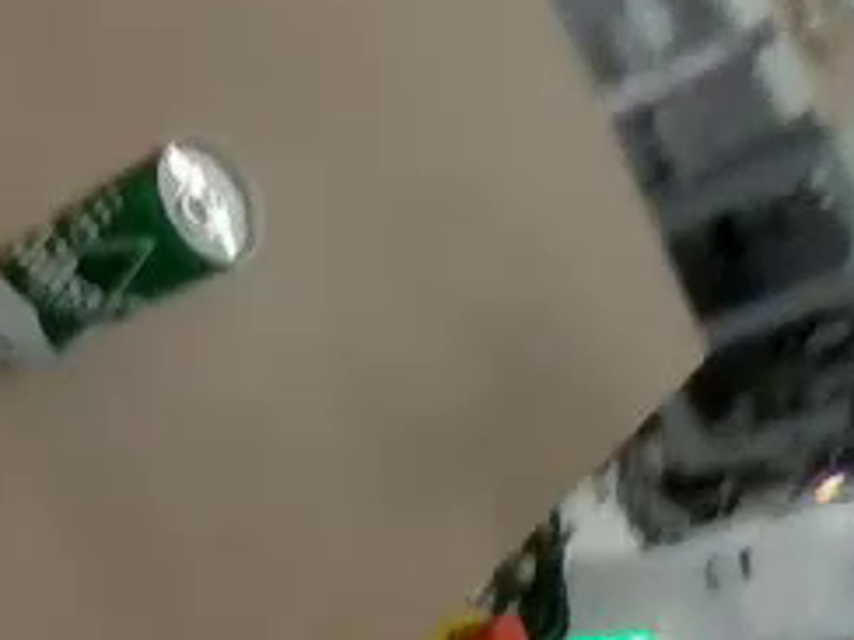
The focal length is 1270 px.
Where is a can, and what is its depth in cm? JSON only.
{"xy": [162, 229], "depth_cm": 44.3}
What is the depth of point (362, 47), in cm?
82.3
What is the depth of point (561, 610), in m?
1.00
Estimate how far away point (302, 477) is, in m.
0.65
